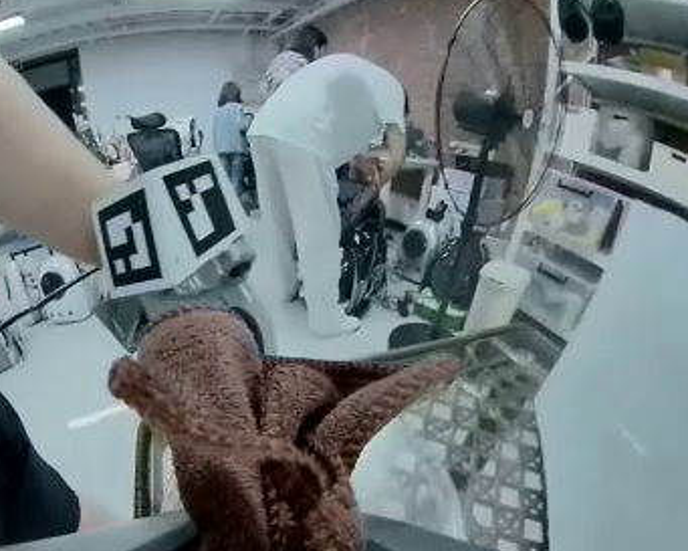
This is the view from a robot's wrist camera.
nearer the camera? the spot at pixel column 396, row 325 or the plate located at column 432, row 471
The plate located at column 432, row 471
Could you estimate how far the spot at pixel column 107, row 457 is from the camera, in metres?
0.740 metres
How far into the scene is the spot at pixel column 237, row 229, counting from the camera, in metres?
0.210 metres
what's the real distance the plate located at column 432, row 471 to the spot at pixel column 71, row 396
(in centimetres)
148.8 centimetres
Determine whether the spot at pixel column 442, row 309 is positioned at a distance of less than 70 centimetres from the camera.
Nope
